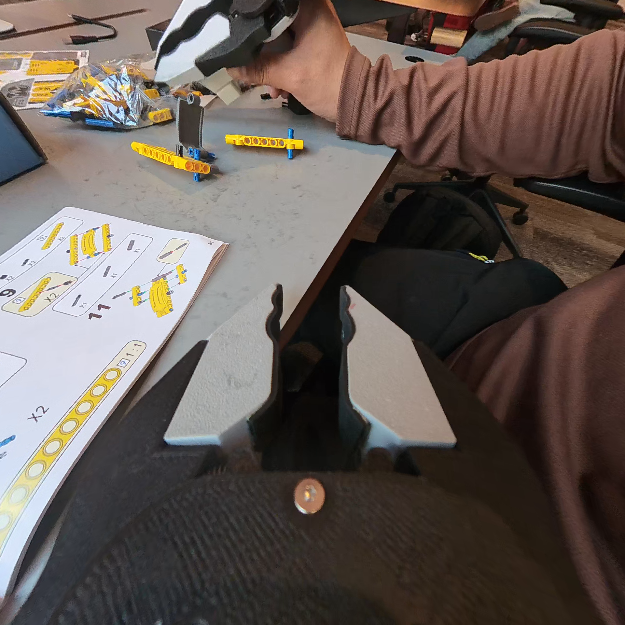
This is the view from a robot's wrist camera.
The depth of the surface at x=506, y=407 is 0.17 m.
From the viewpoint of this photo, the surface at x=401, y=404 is 0.07 m away.
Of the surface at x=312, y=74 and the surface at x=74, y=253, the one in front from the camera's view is the surface at x=74, y=253.
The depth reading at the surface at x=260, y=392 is 0.07 m.
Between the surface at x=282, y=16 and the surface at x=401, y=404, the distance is 0.29 m.
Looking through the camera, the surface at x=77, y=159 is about 0.23 m away.
